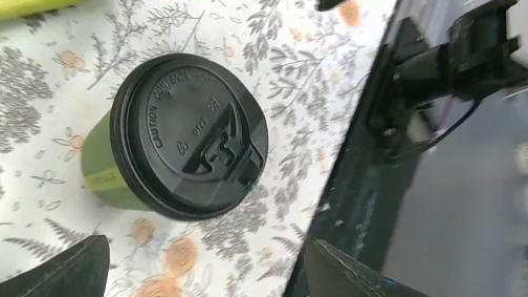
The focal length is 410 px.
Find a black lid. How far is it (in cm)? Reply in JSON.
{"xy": [190, 128], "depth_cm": 20.8}
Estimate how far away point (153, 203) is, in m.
0.201
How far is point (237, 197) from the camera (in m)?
0.216
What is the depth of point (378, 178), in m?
0.495
